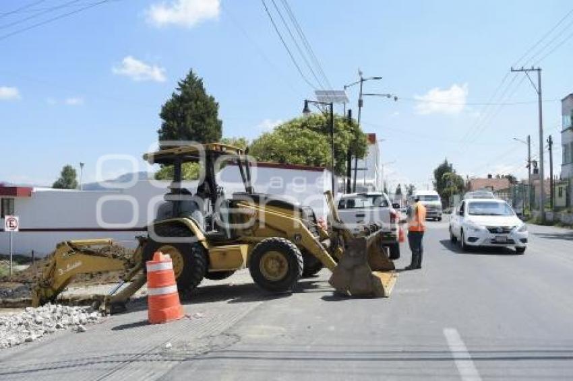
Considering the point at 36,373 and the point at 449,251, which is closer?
the point at 36,373

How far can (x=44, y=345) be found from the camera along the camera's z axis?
8039mm

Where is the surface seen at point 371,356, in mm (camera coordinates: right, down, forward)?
(875, 1718, 6336)

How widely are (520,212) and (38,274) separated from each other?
3335cm

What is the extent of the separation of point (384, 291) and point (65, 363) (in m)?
5.17

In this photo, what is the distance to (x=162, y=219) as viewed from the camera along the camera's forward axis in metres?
11.1

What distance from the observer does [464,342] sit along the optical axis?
6816mm

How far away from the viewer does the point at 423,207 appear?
14.9 meters

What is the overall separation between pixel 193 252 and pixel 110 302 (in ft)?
5.40

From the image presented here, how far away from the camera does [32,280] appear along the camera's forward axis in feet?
60.5

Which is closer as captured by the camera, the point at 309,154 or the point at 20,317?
the point at 20,317

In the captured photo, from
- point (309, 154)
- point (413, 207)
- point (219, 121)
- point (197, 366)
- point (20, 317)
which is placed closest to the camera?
point (197, 366)

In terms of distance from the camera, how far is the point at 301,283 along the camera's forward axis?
38.9ft

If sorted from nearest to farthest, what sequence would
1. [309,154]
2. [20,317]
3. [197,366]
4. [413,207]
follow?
[197,366], [20,317], [413,207], [309,154]

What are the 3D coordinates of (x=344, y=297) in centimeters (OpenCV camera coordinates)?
(95, 175, 1005)

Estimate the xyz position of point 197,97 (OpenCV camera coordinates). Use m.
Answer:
(-9.08, -9.42, 62.28)

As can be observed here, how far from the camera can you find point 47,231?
1014 inches

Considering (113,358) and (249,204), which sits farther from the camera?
(249,204)

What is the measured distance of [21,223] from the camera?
2594cm

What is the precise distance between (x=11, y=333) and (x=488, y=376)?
7.01 meters

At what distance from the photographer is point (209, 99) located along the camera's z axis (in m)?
63.2

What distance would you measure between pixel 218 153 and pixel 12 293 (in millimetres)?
8134

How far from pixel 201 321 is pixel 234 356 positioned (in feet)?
6.81
